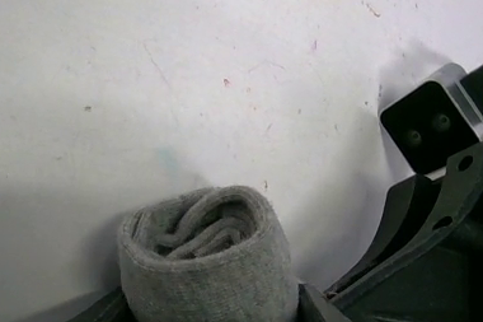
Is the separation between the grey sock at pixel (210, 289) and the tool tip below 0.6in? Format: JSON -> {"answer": false}
